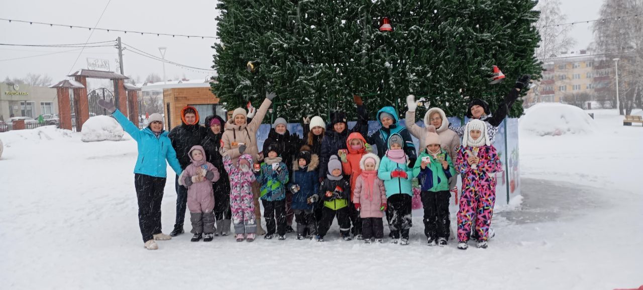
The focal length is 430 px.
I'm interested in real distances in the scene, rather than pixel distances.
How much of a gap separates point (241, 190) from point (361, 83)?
2.22 metres

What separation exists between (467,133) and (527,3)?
2.71 metres

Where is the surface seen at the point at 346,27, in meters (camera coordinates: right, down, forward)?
(0.36, -1.64, 5.99)

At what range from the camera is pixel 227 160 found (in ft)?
18.7

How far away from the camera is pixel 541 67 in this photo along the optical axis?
657 centimetres

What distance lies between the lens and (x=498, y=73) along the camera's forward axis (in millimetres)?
5797

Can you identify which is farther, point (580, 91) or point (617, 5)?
point (580, 91)

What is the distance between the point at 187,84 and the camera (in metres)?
15.8

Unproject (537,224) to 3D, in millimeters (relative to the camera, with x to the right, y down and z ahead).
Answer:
(2920, 1074, 5781)

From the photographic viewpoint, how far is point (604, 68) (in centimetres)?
4306

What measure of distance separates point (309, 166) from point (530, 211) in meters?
3.60

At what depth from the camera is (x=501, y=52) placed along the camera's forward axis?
240 inches

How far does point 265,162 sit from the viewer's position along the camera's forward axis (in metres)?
5.58

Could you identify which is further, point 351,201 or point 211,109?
point 211,109

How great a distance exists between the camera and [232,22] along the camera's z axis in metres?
6.41

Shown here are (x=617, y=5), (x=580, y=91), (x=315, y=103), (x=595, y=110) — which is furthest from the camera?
(x=580, y=91)

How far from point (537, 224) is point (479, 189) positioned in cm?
145

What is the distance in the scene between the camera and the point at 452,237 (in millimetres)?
5410

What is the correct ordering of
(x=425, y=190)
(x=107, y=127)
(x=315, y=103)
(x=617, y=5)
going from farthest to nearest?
(x=617, y=5)
(x=107, y=127)
(x=315, y=103)
(x=425, y=190)

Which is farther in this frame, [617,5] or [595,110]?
[595,110]

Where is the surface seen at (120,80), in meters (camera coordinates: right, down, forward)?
(-14.43, -4.61, 30.64)

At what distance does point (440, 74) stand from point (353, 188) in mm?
2029

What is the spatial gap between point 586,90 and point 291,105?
71274 millimetres
